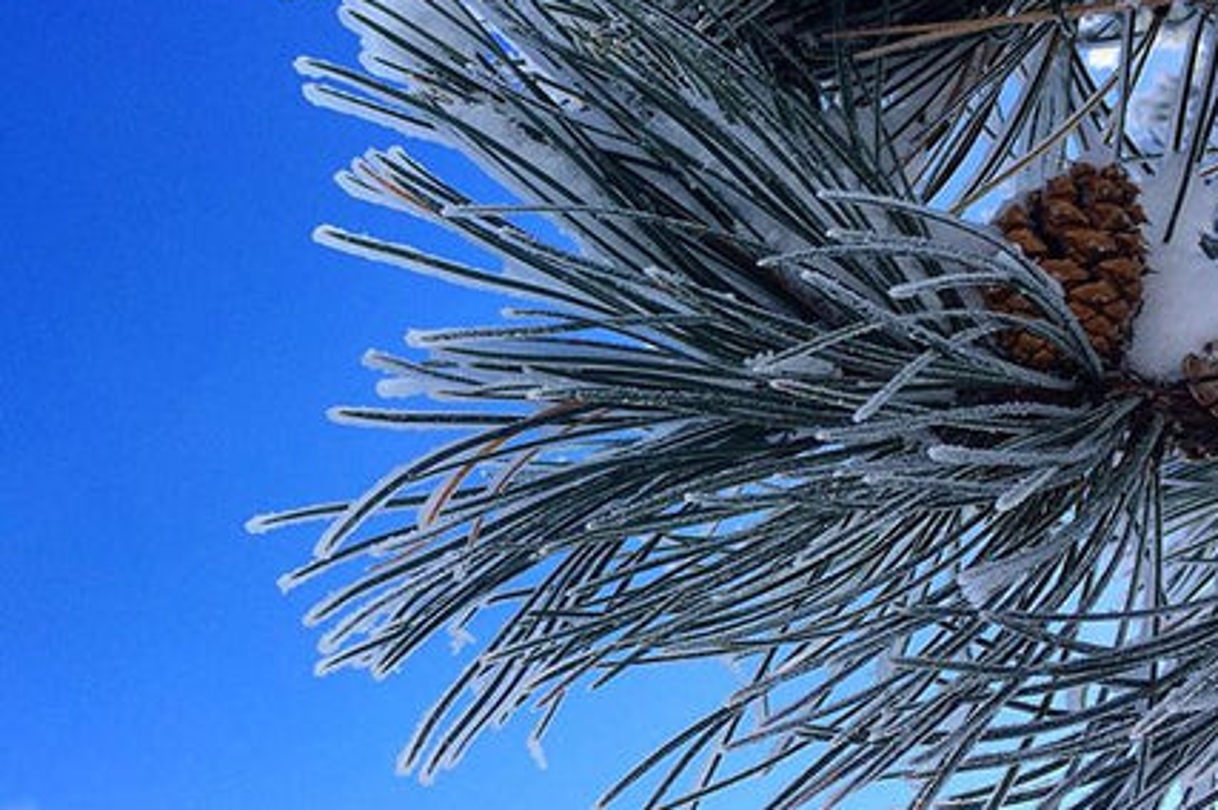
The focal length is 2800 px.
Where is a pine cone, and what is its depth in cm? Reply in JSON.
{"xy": [1079, 258], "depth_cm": 83.0}
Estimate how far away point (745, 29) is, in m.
0.906
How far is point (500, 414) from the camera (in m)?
0.815
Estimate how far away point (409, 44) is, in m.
0.812
